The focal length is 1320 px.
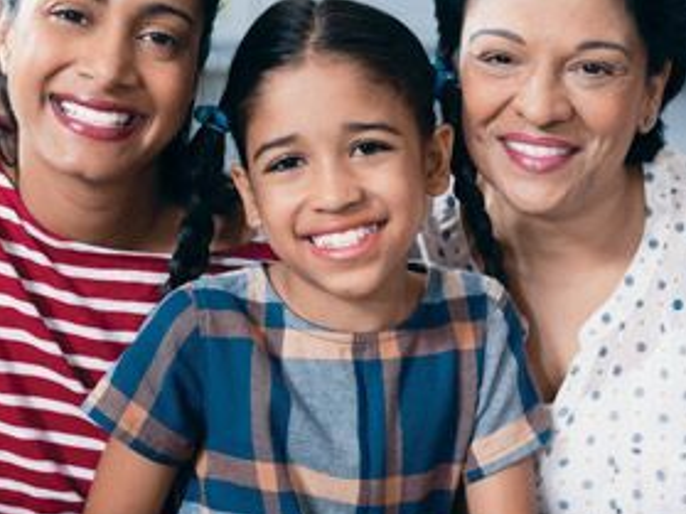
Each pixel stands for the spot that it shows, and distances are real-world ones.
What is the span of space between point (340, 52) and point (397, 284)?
0.21 metres

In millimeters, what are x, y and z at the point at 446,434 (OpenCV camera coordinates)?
(90, 154, 1138)

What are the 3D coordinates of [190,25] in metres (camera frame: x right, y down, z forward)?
(-0.13, -0.20, 1.18)

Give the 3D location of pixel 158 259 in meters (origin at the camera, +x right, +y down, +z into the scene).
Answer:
(-0.17, 0.00, 1.27)

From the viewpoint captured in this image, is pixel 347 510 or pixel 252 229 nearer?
pixel 347 510

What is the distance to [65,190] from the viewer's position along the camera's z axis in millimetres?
1227

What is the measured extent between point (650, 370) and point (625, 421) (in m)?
0.05

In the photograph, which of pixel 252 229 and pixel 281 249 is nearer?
pixel 281 249

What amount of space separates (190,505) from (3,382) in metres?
0.22

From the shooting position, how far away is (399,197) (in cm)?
108

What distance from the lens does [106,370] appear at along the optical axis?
4.02ft

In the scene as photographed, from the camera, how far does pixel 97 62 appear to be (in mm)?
1140

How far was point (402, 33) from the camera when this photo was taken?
1124 mm

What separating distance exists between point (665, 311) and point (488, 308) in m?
0.19

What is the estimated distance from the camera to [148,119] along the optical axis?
1183 mm

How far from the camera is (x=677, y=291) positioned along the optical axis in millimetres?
1249

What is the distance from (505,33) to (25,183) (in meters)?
0.46

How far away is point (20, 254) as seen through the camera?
4.01 ft

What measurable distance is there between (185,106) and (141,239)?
16 centimetres

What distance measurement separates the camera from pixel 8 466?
4.00 ft
